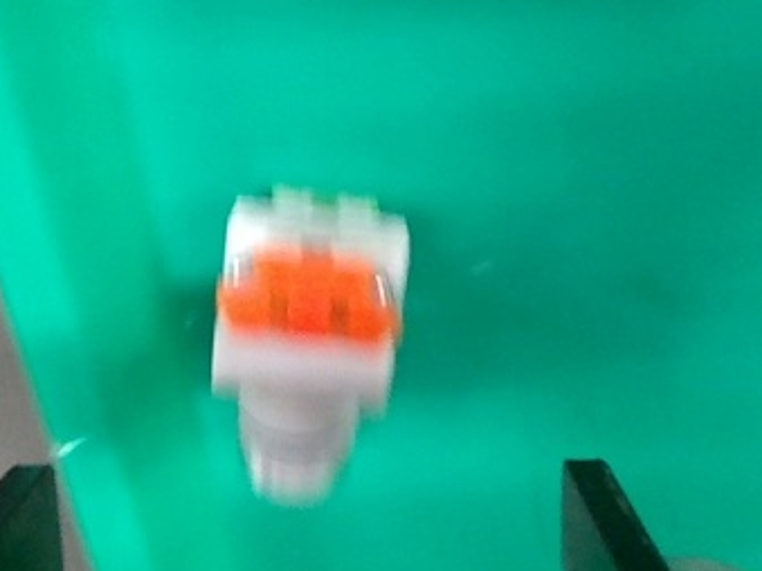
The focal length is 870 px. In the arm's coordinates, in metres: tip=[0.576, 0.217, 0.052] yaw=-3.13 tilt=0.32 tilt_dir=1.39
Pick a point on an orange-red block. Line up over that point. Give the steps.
Orange-red block: at (306, 320)
Spot straight below the gripper: (328, 429)
Offset right in the picture ≈ -0.004 m
Offset up in the picture ≈ 0.028 m
Picture right, in the arm's axes = (cos(yaw), sin(yaw)) = (cos(-3.13), sin(-3.13)) = (-1.000, -0.012)
Picture up, in the arm's axes = (-sin(yaw), cos(yaw)) = (0.012, -1.000)
Move = offset right × picture right + offset up × picture up = -0.004 × (-1.000, -0.012) + 0.028 × (0.012, -1.000) = (0.004, -0.028) m
Goal = tip + move = (0.576, 0.217) + (0.004, -0.028) = (0.580, 0.189) m
Distance to move = √(0.004² + (-0.028)²) = 0.028 m
Lined up before moving (within 0.02 m)? 0.028 ≥ 0.02, so no
